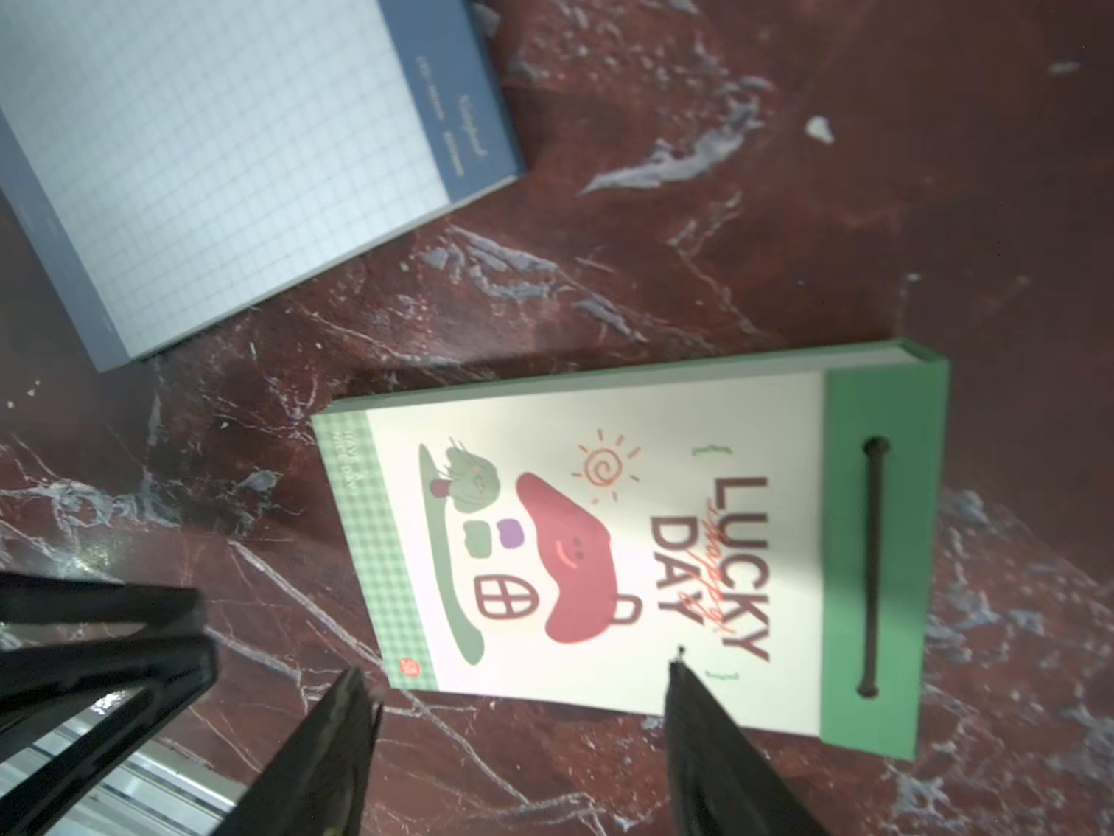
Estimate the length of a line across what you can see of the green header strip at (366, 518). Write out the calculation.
True size: about 9.0 cm
Endpoints: (338, 413), (411, 688)
Apparent size = sqrt((411 - 338)^2 + (688 - 413)^2) = 285 px
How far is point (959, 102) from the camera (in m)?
0.09
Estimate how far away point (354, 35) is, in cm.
10.2
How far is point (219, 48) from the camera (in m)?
0.11
